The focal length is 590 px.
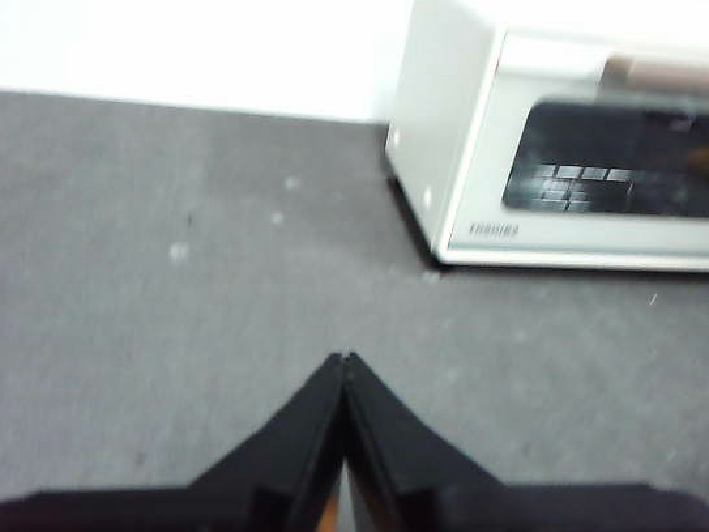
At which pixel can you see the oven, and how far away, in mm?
[569,153], 435 mm

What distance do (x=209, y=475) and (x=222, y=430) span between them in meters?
0.267

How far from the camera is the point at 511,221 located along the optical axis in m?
0.465

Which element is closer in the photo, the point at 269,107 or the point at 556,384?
the point at 556,384

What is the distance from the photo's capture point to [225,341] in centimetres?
39.5

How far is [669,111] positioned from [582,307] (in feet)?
0.530

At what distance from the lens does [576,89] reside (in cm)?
40.0

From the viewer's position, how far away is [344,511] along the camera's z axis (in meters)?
0.306

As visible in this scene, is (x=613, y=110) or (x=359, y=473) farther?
(x=613, y=110)

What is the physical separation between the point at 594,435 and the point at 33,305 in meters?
0.373

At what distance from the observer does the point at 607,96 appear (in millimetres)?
408

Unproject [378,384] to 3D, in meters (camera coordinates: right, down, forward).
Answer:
(0.004, 0.023, 0.114)

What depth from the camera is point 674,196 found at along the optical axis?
0.472 m

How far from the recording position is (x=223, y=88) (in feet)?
2.452

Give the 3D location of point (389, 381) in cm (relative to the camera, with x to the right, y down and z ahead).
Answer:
(2.3, 7.5, 38.6)

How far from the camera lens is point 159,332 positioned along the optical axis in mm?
392

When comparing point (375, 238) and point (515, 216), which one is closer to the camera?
point (515, 216)
